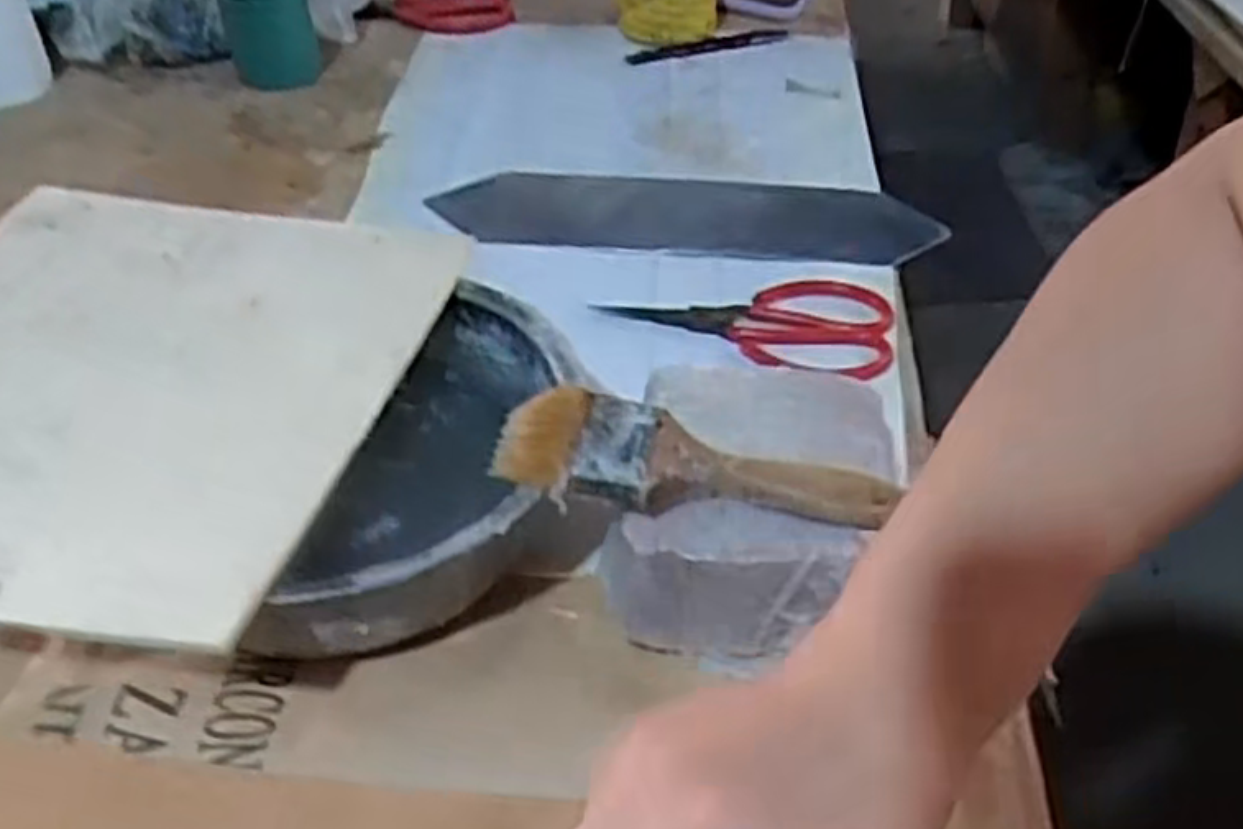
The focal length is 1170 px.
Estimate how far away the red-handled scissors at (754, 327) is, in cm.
69.3
